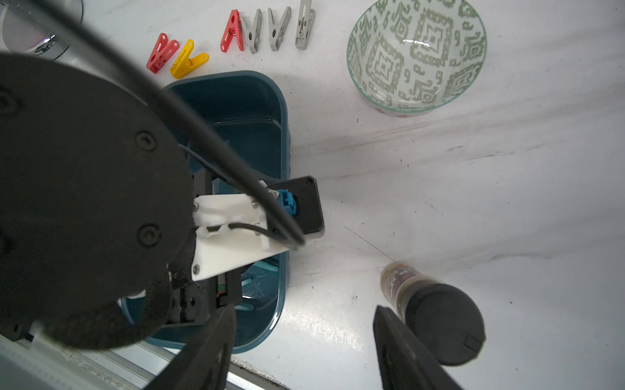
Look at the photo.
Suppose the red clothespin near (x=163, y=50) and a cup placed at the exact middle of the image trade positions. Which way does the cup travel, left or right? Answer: left
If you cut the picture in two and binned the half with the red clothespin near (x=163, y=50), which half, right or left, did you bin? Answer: left
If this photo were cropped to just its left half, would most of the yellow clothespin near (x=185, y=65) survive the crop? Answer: yes
